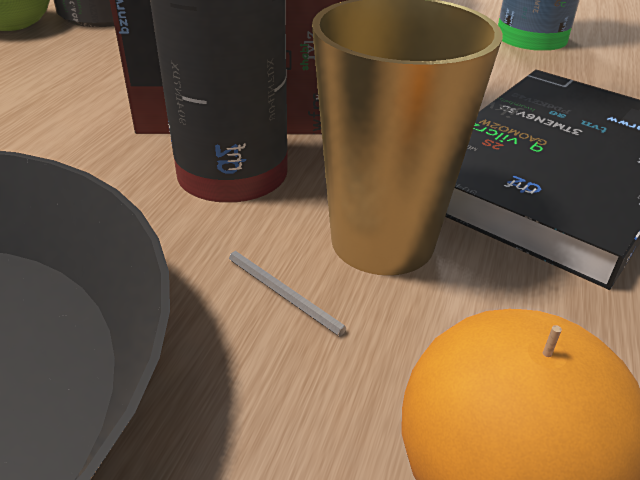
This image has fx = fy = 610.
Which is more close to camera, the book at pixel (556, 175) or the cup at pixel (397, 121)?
the cup
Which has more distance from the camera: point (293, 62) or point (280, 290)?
point (293, 62)
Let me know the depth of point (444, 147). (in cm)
around 24.8 cm
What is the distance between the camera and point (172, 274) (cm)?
around 29.3 cm
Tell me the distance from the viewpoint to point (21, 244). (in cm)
around 29.4 cm
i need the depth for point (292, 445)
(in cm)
around 22.3 cm
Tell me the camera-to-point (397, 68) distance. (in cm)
around 21.9 cm
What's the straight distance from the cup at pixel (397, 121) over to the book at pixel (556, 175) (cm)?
around 13.7 cm
